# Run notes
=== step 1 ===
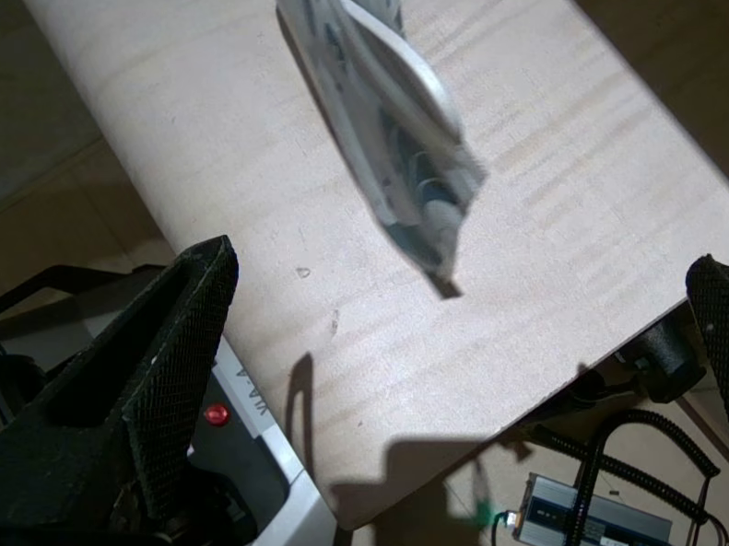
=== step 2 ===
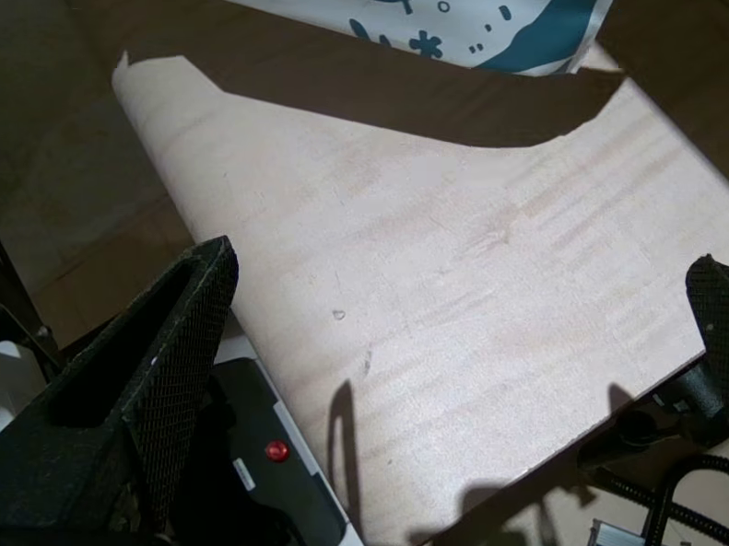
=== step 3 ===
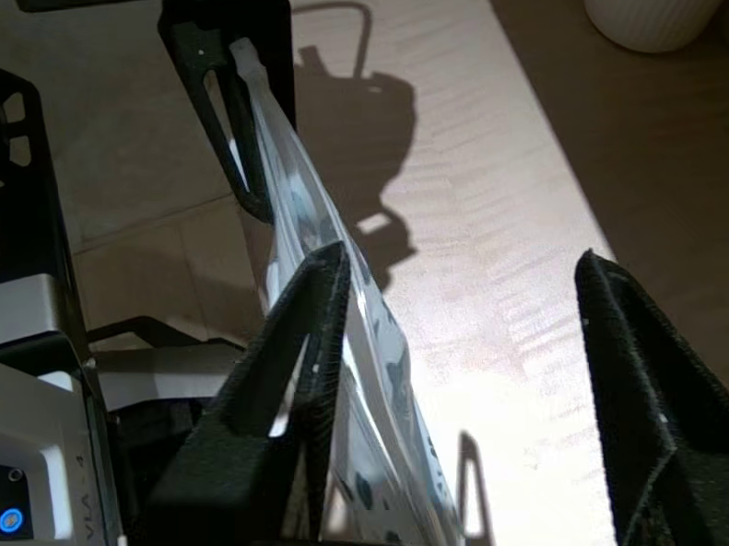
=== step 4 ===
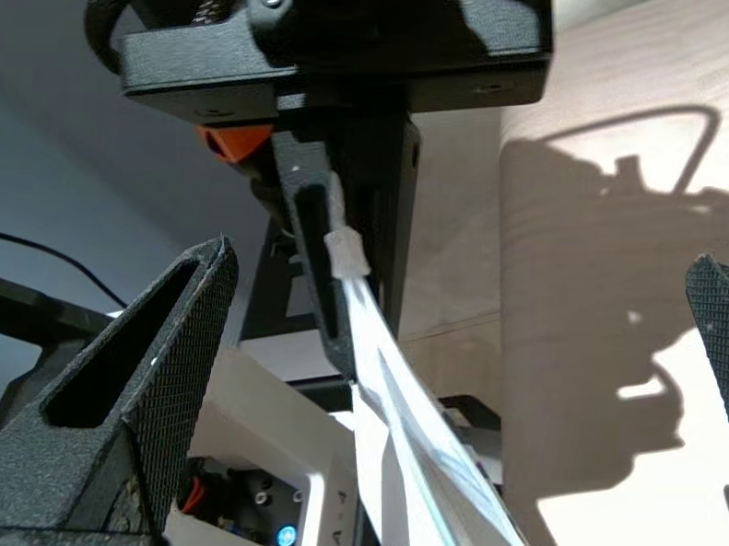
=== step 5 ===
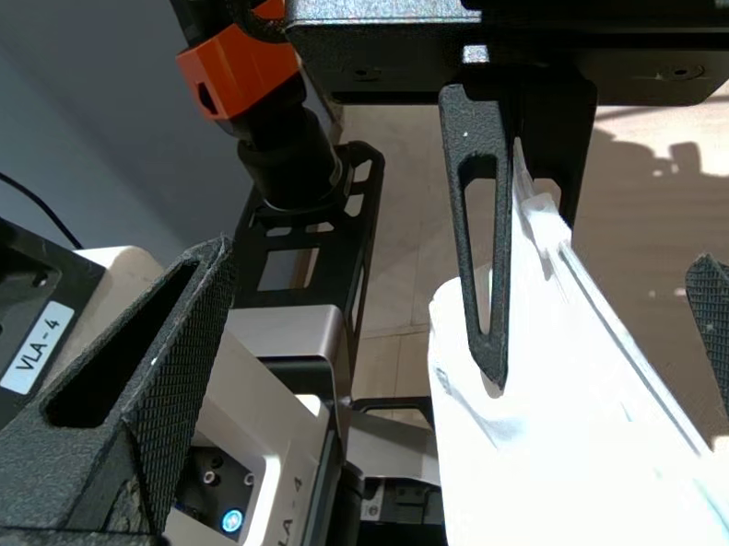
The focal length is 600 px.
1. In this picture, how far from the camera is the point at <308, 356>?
Approximately 49.4 cm.
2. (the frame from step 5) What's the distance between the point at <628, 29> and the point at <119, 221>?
About 104.6 cm apart.
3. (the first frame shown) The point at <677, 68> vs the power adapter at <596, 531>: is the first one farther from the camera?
No
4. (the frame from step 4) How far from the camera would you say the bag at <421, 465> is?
Depth: 13.5 cm.
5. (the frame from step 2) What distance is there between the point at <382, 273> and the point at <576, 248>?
It comes to 8.1 cm.
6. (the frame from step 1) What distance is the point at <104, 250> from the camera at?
It's roughly 105.0 cm from the lens.
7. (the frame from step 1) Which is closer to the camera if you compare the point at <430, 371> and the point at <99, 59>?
It's the point at <430, 371>.
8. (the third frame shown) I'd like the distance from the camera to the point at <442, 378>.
That's 32.4 cm.
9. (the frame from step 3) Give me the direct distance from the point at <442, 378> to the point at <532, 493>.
Just about 7.5 cm.
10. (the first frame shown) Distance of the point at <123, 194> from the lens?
Maybe 107.6 cm.
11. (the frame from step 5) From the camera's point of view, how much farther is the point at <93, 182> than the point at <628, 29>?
86.4 cm more distance.
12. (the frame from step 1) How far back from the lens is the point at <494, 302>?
About 23.0 cm from the camera.
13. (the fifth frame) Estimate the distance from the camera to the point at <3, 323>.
25.0 cm.
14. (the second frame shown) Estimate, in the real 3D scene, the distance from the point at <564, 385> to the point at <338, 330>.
Roughly 9.3 cm.
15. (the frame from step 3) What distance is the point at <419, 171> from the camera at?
About 37.4 cm.
